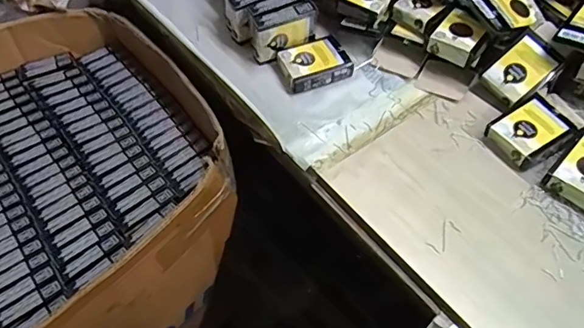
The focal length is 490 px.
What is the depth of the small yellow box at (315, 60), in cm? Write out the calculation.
Edges: (282, 75), (347, 54)
Actual span ≈ 7.7 cm
Span in the image = √((347 - 282)² + (75 - 54)²) = 68 px
Distance from the camera = focal length × actual span / span in the image = 490 × 7.7 / 68 = 55.5 cm
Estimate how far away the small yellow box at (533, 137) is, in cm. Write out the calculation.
Edges: (503, 158), (556, 110)
Actual span ≈ 7.1 cm
Span in the image = √((556 - 503)² + (158 - 110)²) = 72 px
Distance from the camera = focal length × actual span / span in the image = 490 × 7.1 / 72 = 48.3 cm
